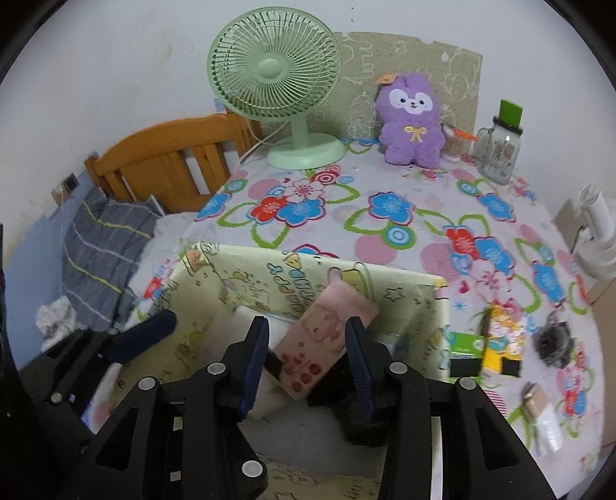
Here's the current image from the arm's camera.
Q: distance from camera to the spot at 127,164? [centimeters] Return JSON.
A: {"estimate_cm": 70.0}
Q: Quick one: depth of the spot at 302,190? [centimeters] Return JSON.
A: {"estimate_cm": 39.8}
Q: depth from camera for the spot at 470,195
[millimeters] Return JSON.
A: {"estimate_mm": 350}
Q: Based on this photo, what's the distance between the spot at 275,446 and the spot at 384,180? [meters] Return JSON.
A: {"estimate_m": 0.421}
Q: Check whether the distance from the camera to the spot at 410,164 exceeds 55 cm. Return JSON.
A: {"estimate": false}
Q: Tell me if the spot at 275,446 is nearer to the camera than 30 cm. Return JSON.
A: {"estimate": true}
